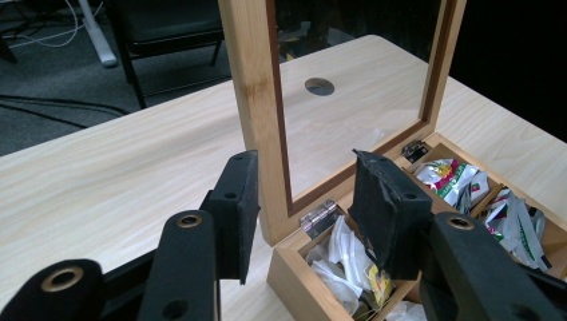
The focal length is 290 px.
Please report the distance between the lens and the spot at pixel [27, 129]. Give it in inches.
around 45.1 inches
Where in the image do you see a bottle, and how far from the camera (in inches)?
No bottle in view, so I can't say.
Locate a hinge with one point.
[318, 217]
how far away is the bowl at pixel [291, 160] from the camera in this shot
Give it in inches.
I can't see the bowl here.
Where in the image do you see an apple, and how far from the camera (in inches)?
I can't find the apple in this picture.
